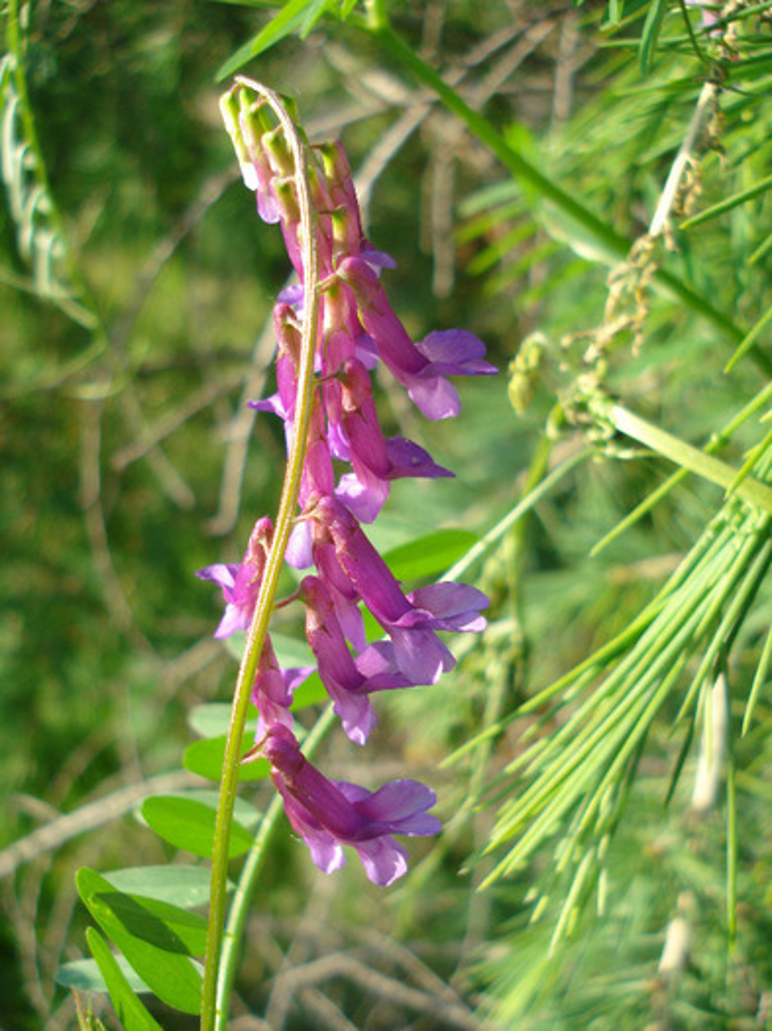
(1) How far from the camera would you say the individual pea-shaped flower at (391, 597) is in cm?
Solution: about 11.5 cm
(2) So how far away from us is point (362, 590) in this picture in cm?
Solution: about 11.5 cm
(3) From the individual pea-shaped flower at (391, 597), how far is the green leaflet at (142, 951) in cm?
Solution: about 3.5 cm
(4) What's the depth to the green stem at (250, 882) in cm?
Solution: about 13.0 cm
